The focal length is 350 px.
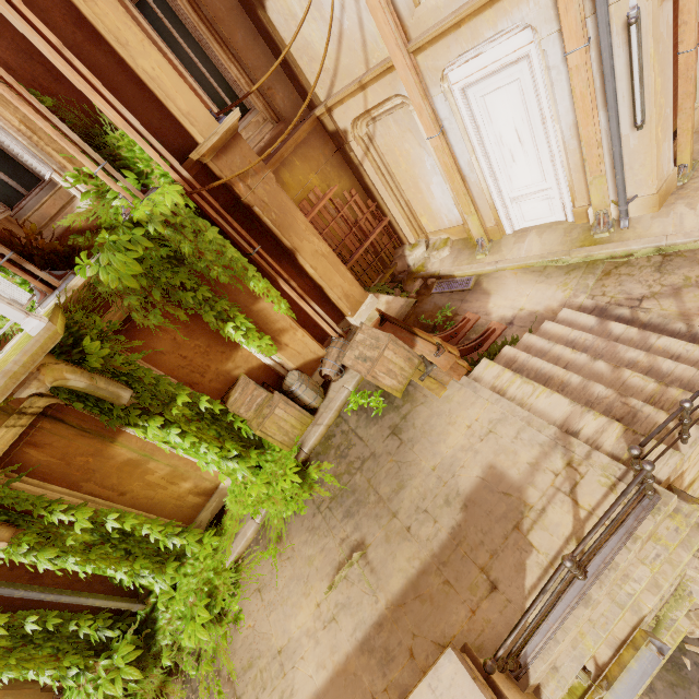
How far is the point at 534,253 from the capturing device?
782cm

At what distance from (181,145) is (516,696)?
25.8ft

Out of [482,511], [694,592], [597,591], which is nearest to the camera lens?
[597,591]

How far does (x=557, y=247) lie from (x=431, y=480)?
5812 mm

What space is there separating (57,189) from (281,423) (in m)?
4.91

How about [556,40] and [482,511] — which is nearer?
[482,511]

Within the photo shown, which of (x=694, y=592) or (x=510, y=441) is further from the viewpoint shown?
(x=694, y=592)

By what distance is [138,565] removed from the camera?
5934 mm

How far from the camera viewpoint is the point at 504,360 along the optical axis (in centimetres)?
589

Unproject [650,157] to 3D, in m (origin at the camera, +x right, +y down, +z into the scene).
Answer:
(5.19, -3.31, 6.03)

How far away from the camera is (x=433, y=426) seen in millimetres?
5609

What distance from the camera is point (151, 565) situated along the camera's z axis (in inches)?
238

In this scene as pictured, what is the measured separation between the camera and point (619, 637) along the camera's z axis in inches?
158

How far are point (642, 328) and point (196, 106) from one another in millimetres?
7838

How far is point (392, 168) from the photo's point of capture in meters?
8.73

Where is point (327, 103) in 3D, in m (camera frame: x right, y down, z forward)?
(-0.48, -5.25, 7.45)

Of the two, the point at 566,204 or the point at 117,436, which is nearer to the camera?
the point at 117,436

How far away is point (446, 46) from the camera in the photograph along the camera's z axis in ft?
19.5

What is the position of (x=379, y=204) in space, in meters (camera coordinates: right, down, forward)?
(0.80, -3.83, 9.26)

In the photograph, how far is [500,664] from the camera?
9.91ft

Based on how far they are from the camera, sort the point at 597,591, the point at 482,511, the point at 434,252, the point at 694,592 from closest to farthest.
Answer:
the point at 597,591 < the point at 482,511 < the point at 694,592 < the point at 434,252

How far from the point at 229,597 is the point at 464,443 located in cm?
469

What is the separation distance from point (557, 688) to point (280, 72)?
35.1 feet
